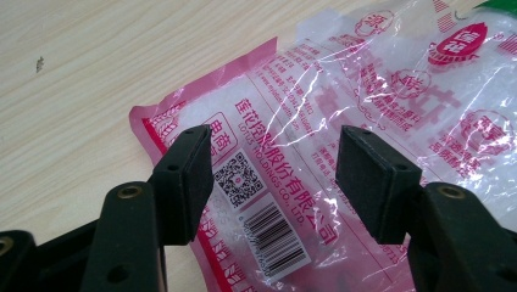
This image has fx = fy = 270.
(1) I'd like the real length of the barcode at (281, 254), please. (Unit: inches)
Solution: Tip to tip, the barcode at (281, 254) measures about 1.3 inches.
